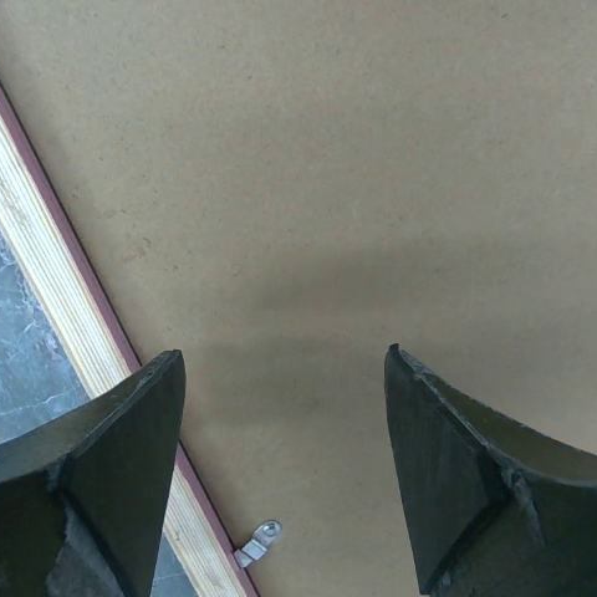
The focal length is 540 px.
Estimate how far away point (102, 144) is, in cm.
15.7
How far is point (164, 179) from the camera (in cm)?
16.1
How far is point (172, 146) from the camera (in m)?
0.159
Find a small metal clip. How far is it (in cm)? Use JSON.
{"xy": [250, 554], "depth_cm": 19.5}
